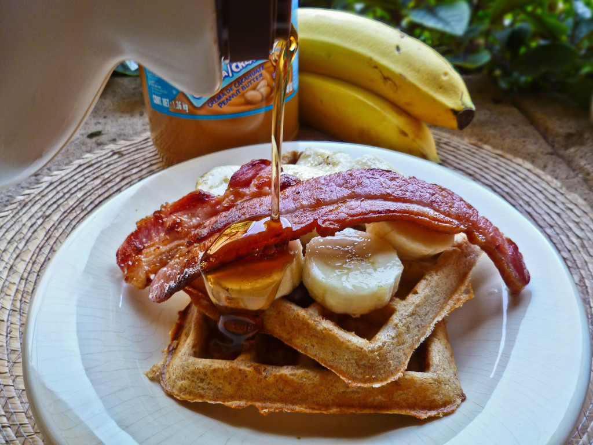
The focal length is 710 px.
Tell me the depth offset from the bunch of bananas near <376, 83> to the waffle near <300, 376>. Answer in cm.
-14.8 cm.
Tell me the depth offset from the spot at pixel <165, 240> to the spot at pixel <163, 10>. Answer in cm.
-8.8 cm.
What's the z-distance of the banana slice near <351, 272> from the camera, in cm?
24.5 cm.
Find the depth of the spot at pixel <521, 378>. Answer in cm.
24.0 cm.
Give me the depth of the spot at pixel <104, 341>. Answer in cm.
25.7 cm.
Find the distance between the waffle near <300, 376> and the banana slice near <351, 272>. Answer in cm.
4.0 cm.
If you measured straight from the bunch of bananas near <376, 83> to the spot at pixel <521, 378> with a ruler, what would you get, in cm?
19.9 cm.
